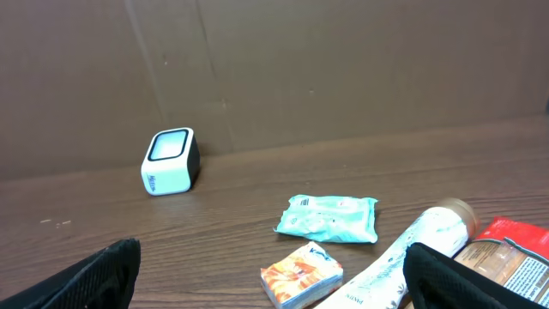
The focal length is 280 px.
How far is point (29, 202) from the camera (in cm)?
60.0
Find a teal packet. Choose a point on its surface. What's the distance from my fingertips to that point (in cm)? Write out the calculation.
Where the fingertips would meet: at (271, 255), depth: about 9.5 cm
Teal packet: at (328, 217), depth: about 35.4 cm
Ahead = object depth - fingertip depth = 35.4 - 9.5 = 25.9 cm
Right of the fingertips: about 7.1 cm
Down from the fingertips: about 4.7 cm
Distance = sqrt(ahead^2 + right^2 + down^2) = sqrt(25.9^2 + 7.1^2 + 4.7^2) = 27.3 cm
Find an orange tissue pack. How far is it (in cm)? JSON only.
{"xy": [302, 275], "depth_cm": 27.7}
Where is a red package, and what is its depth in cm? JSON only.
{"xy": [515, 258], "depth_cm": 24.3}
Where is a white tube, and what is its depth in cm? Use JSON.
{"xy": [429, 231], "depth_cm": 27.4}
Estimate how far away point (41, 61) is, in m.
0.619
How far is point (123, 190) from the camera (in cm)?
57.9
